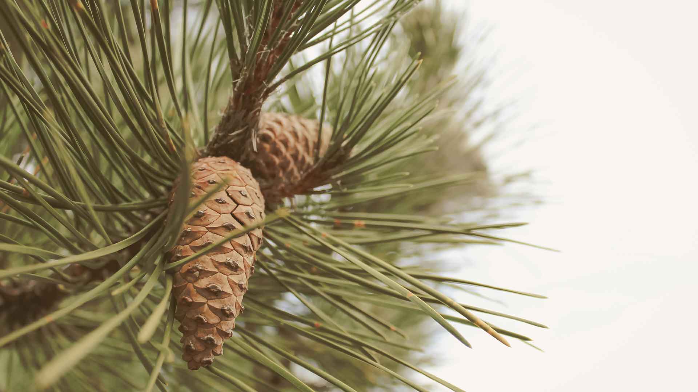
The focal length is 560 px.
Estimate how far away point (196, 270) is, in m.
0.209
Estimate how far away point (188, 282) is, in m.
0.210
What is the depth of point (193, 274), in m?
0.210
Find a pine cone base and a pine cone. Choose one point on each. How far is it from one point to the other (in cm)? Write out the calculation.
Pine cone base: pixel (286, 154), depth ≈ 27.9 cm
Pine cone: pixel (221, 264), depth ≈ 21.3 cm
Difference across the image ≈ 5.0 cm
Depth difference = 27.9 - 21.3 = 6.6 cm
Distance = √(difference across the image² + depth difference²) = √(5.0² + 6.6²) = 8.3 cm
